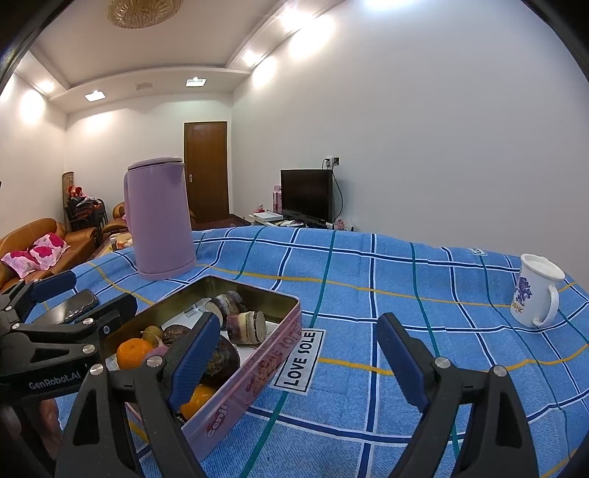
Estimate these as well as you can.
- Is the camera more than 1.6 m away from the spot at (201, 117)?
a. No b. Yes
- b.
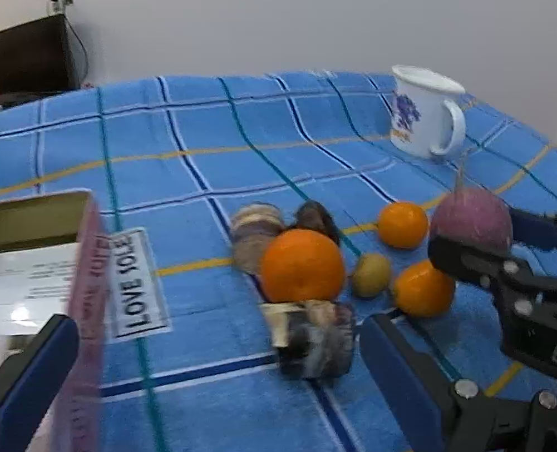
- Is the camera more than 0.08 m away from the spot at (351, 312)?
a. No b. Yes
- b.
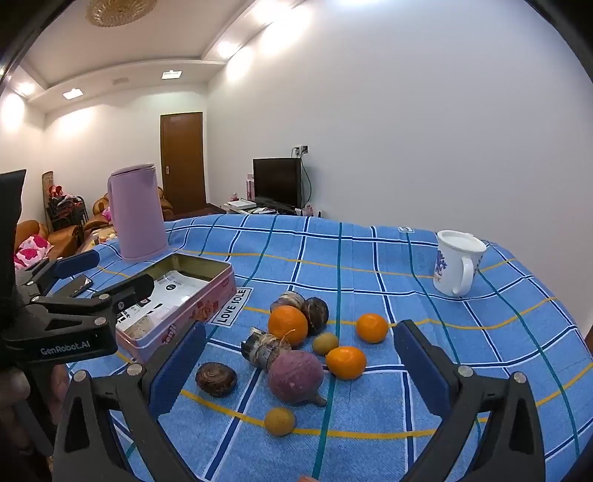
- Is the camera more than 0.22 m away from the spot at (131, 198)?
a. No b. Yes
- b.
